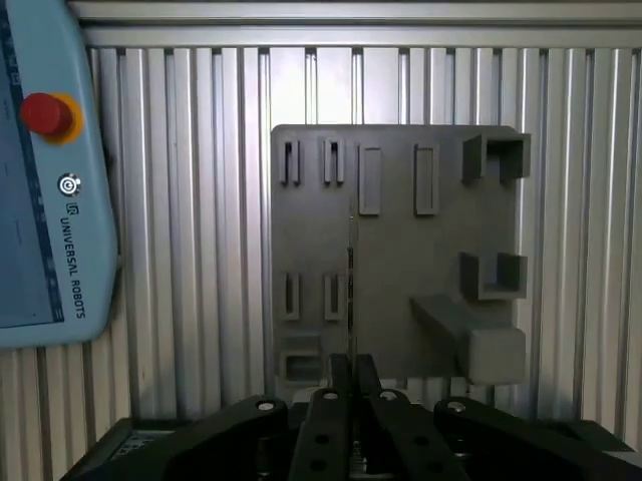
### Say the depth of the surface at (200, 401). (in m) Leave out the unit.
0.348

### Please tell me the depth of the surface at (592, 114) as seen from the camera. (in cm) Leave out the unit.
34.0

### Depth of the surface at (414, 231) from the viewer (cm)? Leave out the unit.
33.3

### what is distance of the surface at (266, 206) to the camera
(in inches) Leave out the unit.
13.3

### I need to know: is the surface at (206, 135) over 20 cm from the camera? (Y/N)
Y.

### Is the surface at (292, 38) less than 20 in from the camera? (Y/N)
Y.

